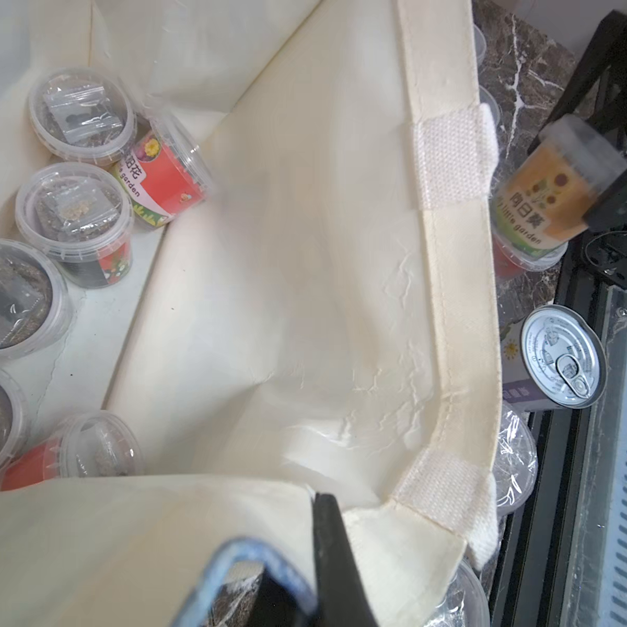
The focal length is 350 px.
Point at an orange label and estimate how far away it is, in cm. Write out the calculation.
Pixel: (543, 199)
Endpoints: (513, 175), (573, 236)
Size in the image = sqrt((573 - 513)**2 + (236 - 175)**2) = 86 px
Physical size ~ 5.2 cm
Distance from the camera = focal length * physical size / size in the image = 350 * 5.2 / 86 = 21.2 cm
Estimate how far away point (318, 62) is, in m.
0.197
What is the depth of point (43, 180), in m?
0.233
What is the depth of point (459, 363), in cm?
16.7
